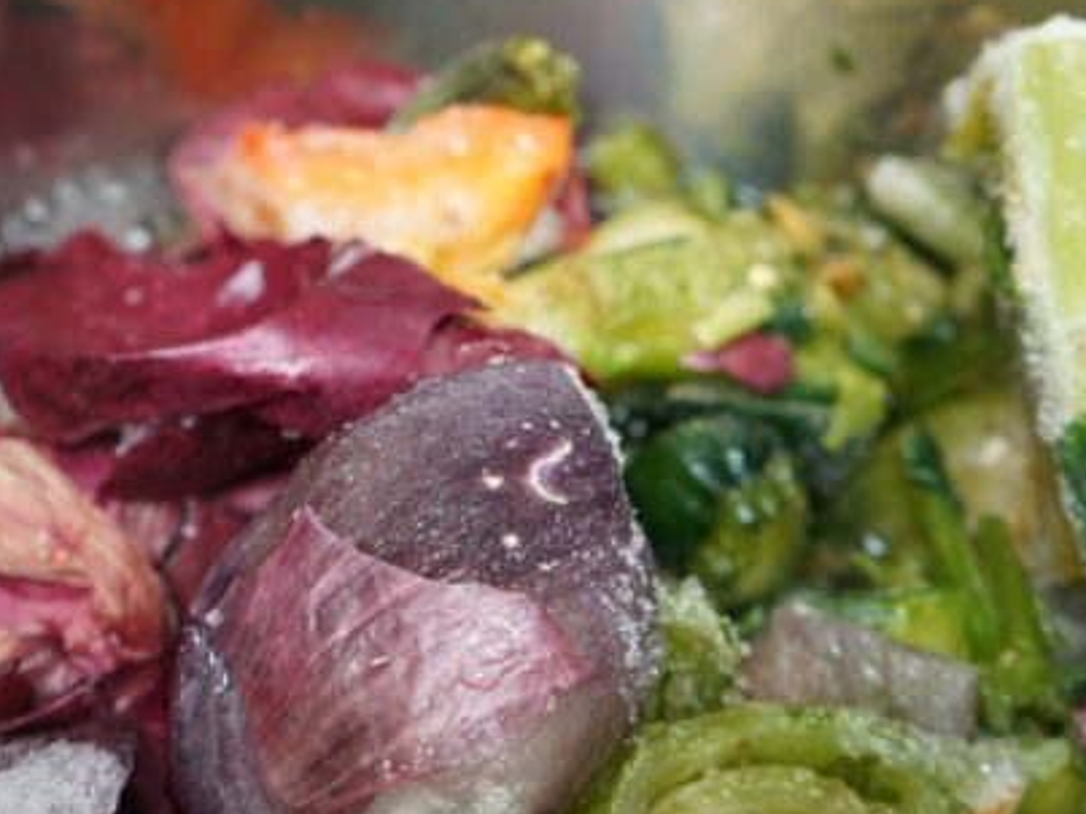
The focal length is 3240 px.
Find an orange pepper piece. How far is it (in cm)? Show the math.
Position in the image: (397, 187)
Endpoints: (195, 187), (564, 181)
Size in pixels = sqrt((564 - 195)**2 + (187 - 181)**2) = 369 px
Actual size ~ 5.6 cm
Depth = focal length * actual size / size in pixels = 3240 * 5.6 / 369 = 49.2 cm
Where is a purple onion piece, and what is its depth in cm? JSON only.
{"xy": [416, 642], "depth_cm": 37.6}
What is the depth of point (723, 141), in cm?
54.4
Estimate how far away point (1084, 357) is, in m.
0.440
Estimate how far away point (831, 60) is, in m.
0.531
